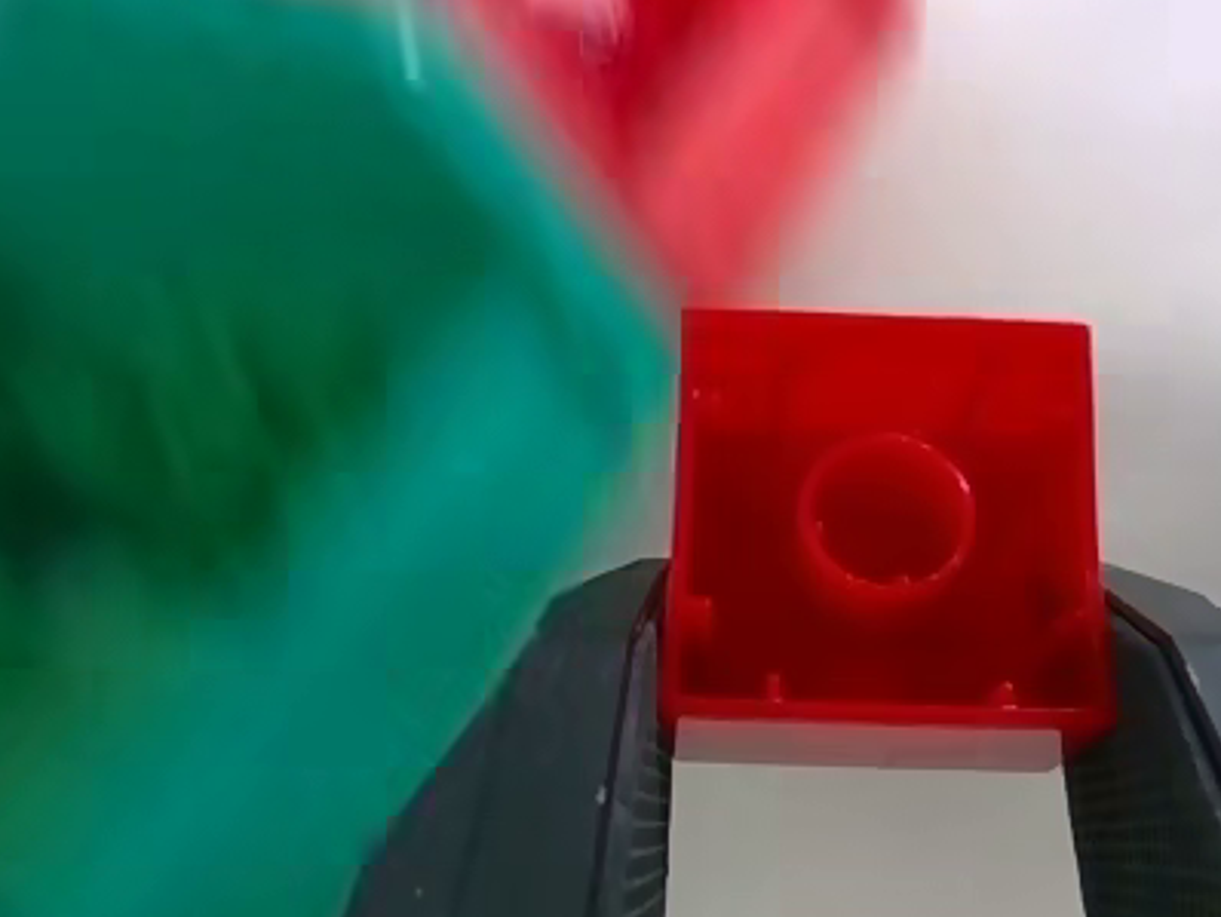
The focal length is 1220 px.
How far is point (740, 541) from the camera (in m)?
0.095
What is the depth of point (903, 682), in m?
0.090
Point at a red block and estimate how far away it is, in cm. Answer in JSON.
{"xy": [885, 544], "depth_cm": 9.6}
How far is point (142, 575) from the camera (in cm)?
16.3
